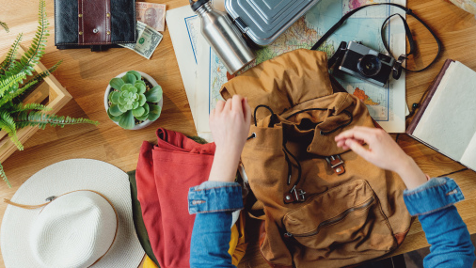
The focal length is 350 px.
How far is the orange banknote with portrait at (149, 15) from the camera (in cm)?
113.3
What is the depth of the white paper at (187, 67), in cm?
114.6
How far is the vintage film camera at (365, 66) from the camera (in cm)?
112.1
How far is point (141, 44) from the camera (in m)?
1.132
